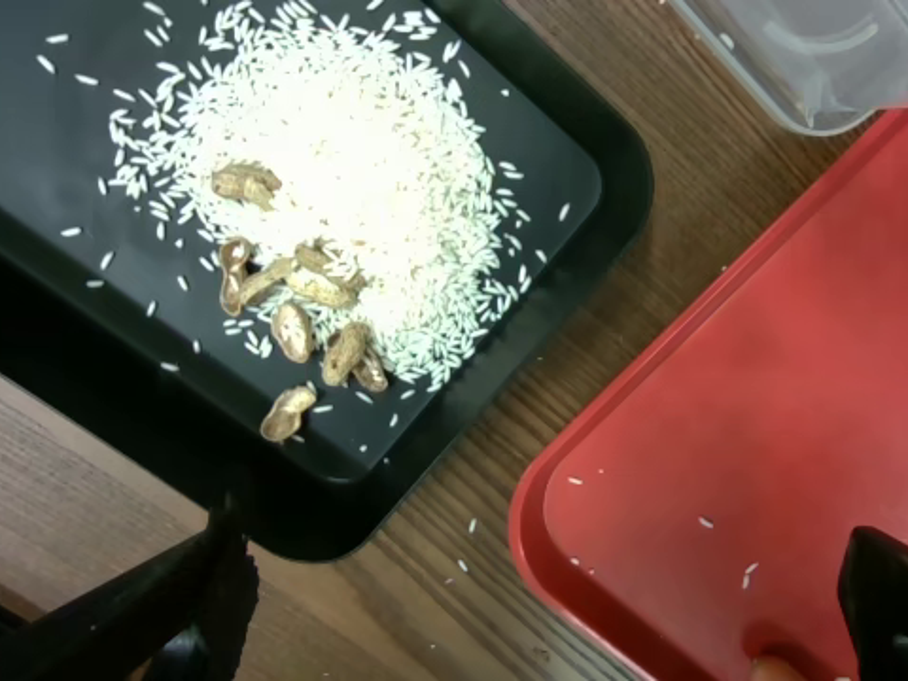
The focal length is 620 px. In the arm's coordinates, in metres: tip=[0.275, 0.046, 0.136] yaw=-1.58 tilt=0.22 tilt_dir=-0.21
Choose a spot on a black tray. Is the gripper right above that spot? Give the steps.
Black tray: at (74, 343)
Spot straight below the gripper: (528, 353)
Error right in the picture ≈ -0.164 m
Error up in the picture ≈ 0.001 m
Picture right, in the arm's axes = (cos(yaw), sin(yaw)) = (cos(-1.58), sin(-1.58)) = (-0.009, -1.000)
Picture up, in the arm's axes = (-sin(yaw), cos(yaw)) = (1.000, -0.009)
Move = error right × picture right + error up × picture up = -0.164 × (-0.009, -1.000) + 0.001 × (1.000, -0.009) = (0.002, 0.164) m
Target = tip + move = (0.275, 0.046) + (0.002, 0.164) = (0.277, 0.210) m
Length of the move = √(0.002² + 0.164²) = 0.164 m
Lined up (within 0.02 m)? 0.164 ≥ 0.02, so no
